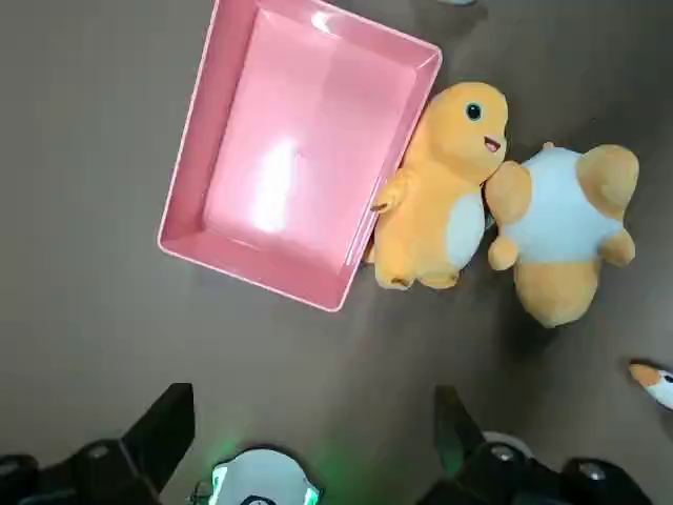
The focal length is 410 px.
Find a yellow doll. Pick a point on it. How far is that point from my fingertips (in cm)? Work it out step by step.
Where the fingertips would meet: at (316, 390), depth ≈ 15.6 cm
Yellow doll: at (428, 234), depth ≈ 44.6 cm
Ahead = object depth − fingertip depth = 44.6 − 15.6 = 29.0 cm
Right of the fingertips ≈ 10.7 cm
Down from the fingertips ≈ -7.7 cm
Distance = √(ahead² + right² + down²) = √(29.0² + 10.7² + (-7.7)²) = 31.9 cm
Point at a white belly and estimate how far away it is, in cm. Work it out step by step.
Pixel: (466, 218)
Edges: (465, 196), (465, 265)
Apparent span = 265 − 196 = 69 px
Physical span ≈ 8.0 cm
Depth = focal length × physical span ÷ apparent span = 410 × 8.0 ÷ 69 = 47.5 cm
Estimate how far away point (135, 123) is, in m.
0.551
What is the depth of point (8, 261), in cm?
61.8
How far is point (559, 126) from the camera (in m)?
0.529
